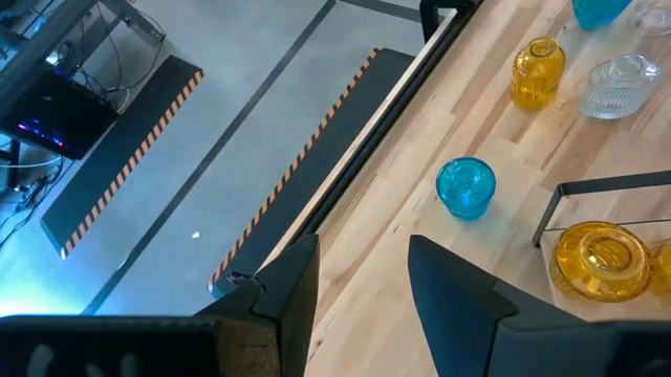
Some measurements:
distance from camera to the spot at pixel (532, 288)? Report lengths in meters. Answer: About 0.42 m.
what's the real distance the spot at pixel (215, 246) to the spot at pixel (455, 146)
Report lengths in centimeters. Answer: About 148 cm.
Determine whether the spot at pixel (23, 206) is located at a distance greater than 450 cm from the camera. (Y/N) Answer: N.
